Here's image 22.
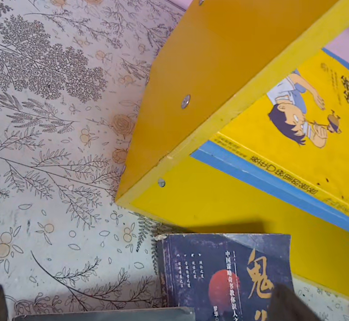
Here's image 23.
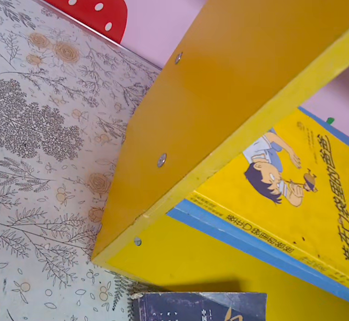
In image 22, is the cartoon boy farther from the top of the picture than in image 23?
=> no
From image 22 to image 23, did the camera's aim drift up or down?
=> up
